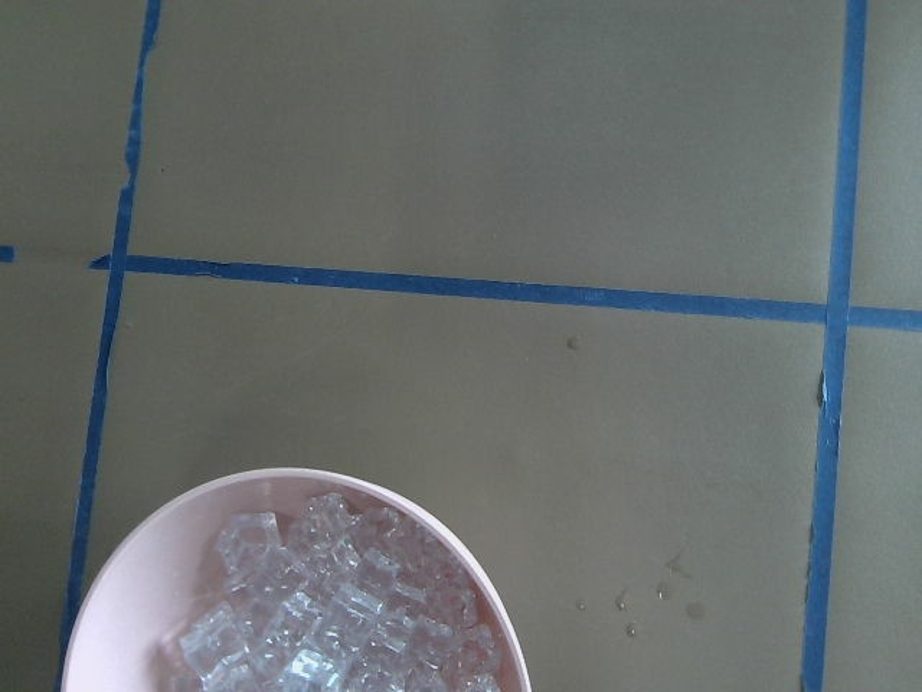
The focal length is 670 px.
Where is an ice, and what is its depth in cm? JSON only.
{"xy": [248, 534], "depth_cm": 33.4}
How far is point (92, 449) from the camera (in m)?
0.40
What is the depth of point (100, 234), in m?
0.41
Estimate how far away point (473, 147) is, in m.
0.37
